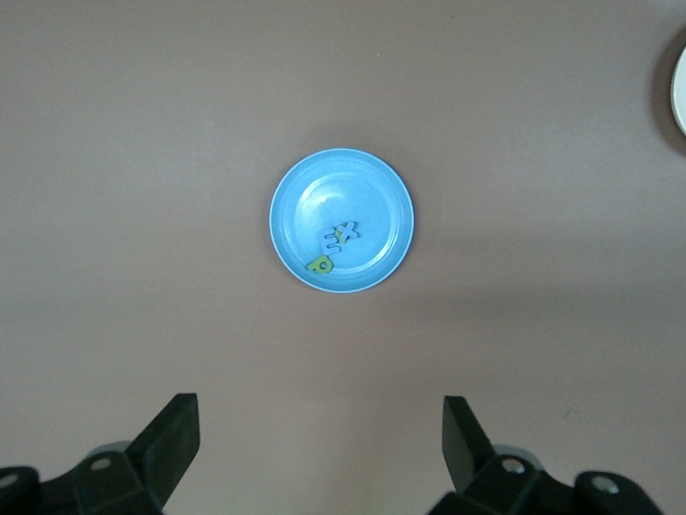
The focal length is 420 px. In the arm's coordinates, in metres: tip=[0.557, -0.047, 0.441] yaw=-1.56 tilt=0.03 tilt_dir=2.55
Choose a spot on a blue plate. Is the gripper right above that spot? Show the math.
Blue plate: pixel (341, 215)
Spot straight below the gripper: (345, 269)
Error right in the image ≈ -0.005 m
Error up in the image ≈ 0.079 m
Image right, in the arm's axes = (cos(yaw), sin(yaw)) = (cos(-1.56), sin(-1.56)) = (0.011, -1.000)
Image up, in the arm's axes = (-sin(yaw), cos(yaw)) = (1.000, 0.011)
Move = error right · image right + error up · image up = -0.005 · (0.011, -1.000) + 0.079 · (1.000, 0.011) = (0.079, 0.006) m
New position = tip + move = (0.557, -0.047) + (0.079, 0.006) = (0.636, -0.041) m
Distance to move = √(0.079² + 0.006²) = 0.079 m
Lined up (within 0.02 m)? 0.079 ≥ 0.02, so no
